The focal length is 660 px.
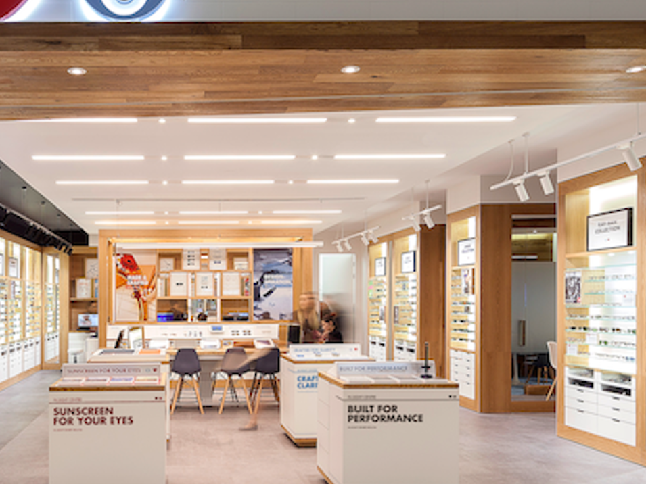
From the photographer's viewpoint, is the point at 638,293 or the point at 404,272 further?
the point at 404,272

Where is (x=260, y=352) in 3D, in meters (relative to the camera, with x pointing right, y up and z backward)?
(-0.88, -1.53, -9.01)

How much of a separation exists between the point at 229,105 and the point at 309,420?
154 inches

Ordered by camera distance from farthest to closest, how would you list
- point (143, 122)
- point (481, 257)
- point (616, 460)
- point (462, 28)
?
point (481, 257)
point (616, 460)
point (143, 122)
point (462, 28)

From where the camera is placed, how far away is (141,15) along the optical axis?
10.9 feet

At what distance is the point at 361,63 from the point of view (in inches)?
141

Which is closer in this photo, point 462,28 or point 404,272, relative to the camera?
point 462,28

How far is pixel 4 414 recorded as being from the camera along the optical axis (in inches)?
328

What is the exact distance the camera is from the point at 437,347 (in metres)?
11.4

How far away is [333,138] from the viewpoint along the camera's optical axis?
662 centimetres

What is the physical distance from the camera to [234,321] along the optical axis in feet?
39.5

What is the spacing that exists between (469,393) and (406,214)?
4072 millimetres

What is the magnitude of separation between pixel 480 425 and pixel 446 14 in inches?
236

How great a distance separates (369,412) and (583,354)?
3.55 metres

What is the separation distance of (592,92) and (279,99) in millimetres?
1923

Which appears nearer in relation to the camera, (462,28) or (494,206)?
(462,28)

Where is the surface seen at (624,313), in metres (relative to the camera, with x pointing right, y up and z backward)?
(2.93, -0.73, -7.08)

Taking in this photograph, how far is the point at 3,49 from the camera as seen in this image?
10.1ft

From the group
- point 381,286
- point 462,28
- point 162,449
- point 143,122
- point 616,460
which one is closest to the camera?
point 462,28

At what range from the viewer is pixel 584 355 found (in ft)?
24.8

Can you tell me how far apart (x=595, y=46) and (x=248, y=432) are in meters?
5.58

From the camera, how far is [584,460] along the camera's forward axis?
671 centimetres

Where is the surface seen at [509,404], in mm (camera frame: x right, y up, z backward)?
(2487, -2236, -9404)
